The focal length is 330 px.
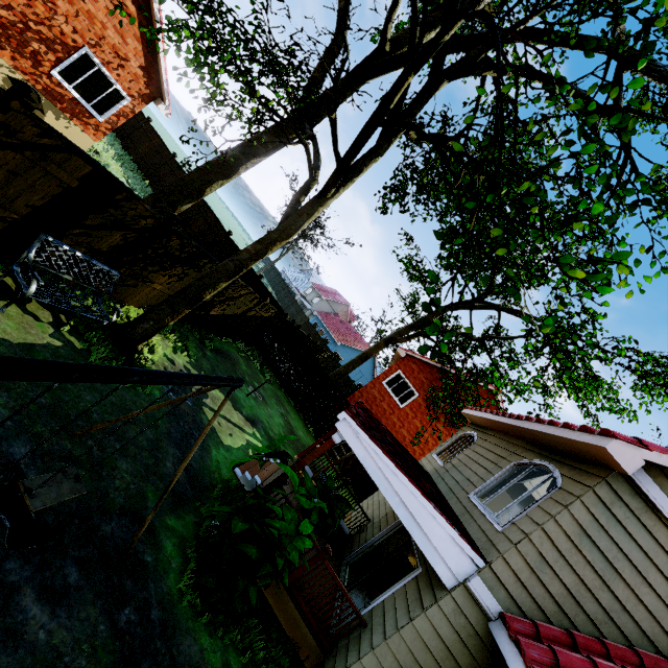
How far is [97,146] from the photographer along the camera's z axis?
51.1 feet

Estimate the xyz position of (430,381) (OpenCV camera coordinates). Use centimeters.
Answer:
(615, 303, 2128)

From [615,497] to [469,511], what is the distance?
8.85ft

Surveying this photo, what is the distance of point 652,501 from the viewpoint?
5.05 metres

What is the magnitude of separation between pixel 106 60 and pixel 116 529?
1430 cm

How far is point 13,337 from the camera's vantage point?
4.85 metres

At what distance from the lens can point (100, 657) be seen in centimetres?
334

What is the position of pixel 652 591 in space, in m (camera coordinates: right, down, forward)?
(4.69, 3.78, 4.91)

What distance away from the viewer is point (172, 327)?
9.95 metres

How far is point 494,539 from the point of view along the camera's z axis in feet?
18.6

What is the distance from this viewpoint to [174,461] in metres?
6.22

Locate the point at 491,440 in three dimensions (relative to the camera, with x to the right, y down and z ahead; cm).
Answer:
(463, 315, 984)

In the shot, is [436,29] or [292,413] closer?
[436,29]

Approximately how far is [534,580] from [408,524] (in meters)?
1.99

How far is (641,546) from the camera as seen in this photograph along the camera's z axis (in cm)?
502

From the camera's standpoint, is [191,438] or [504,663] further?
[191,438]

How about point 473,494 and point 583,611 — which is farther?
point 473,494

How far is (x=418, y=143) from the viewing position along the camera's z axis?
9617mm

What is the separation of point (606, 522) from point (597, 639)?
62.2 inches

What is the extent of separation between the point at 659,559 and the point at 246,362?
43.0 ft

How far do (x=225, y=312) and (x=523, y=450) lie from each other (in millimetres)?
10073

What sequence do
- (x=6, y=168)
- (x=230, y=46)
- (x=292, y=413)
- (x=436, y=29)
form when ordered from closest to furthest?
(x=6, y=168) → (x=230, y=46) → (x=436, y=29) → (x=292, y=413)

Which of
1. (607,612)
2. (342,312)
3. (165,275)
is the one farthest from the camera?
(342,312)
